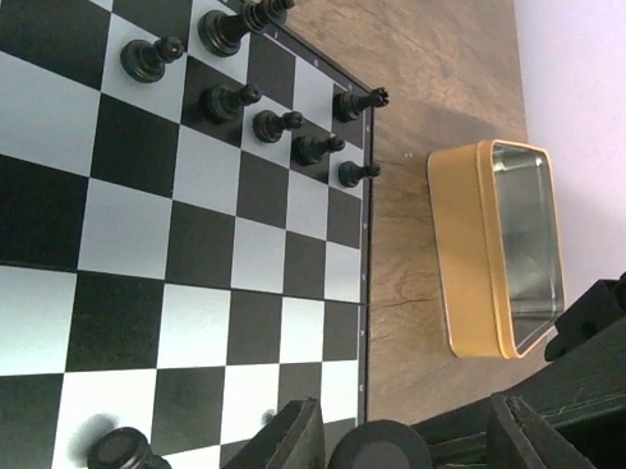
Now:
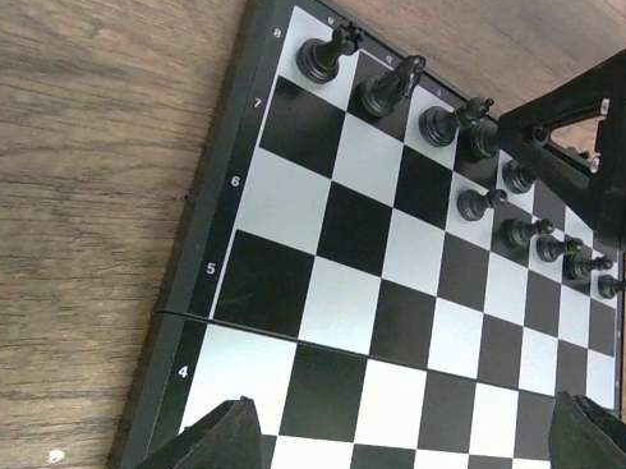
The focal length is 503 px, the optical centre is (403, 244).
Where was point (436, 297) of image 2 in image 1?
[88, 177]
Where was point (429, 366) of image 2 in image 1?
[82, 266]
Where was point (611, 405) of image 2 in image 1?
[356, 299]
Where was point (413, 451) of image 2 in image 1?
[59, 376]
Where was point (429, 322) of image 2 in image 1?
[79, 210]
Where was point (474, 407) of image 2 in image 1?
[162, 313]
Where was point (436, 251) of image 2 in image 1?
[85, 117]
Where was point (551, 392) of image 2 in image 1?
[277, 290]
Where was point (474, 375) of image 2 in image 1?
[161, 274]
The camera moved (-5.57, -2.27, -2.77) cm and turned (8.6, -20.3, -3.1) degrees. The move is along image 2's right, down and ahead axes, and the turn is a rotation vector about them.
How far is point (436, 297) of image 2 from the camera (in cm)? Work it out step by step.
Match in image 1: (88, 177)
Lens distortion: small
With the camera's turn undone = (88, 177) rotated by (-8.6, 20.3, 3.1) degrees = (302, 247)
Parallax in x = 302 - 436 = -134 px
Pixels from centre = 302 - 403 = -101 px
Depth = (focal length * move right - pixels from centre * move ahead) / parallax = (503 * (-5.57) - (-101) * (-2.77)) / (-134) = (-2801.71 - 279.77) / (-134) = -3081.48 / (-134) = 23.0 cm
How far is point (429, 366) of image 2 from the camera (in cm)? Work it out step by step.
Match in image 1: (82, 266)
Lens distortion: small
With the camera's turn undone = (82, 266) rotated by (-8.6, 20.3, 3.1) degrees = (289, 324)
Parallax in x = 289 - 429 = -140 px
Pixels from centre = 289 - 403 = -114 px
Depth = (focal length * move right - pixels from centre * move ahead) / parallax = (503 * (-5.57) - (-114) * (-2.77)) / (-140) = (-2801.71 - 315.78) / (-140) = -3117.49 / (-140) = 22.3 cm
